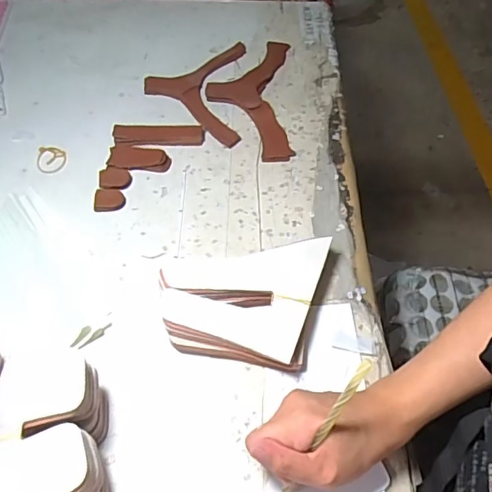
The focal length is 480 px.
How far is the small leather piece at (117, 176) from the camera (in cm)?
63.2
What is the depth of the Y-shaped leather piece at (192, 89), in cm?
73.8
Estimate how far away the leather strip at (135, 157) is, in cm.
64.8
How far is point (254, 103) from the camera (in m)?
0.72
